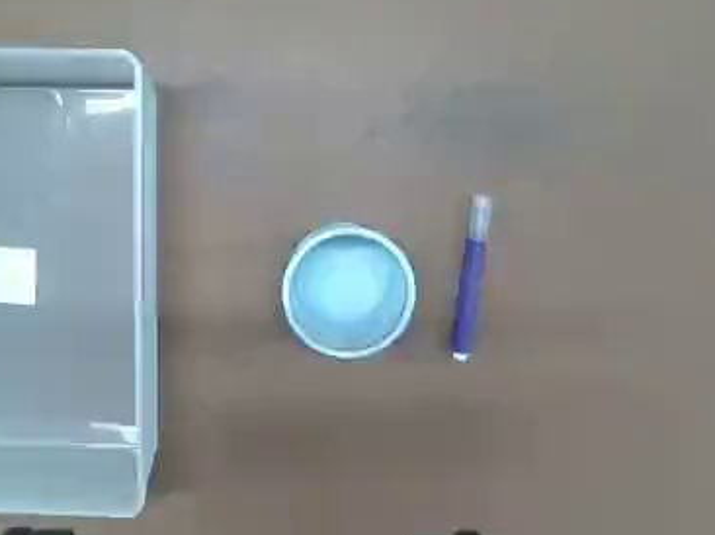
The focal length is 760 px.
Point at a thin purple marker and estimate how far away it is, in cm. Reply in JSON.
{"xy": [469, 301], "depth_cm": 60.5}
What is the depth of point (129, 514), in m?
0.534
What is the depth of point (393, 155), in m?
0.593
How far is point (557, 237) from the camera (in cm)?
60.4
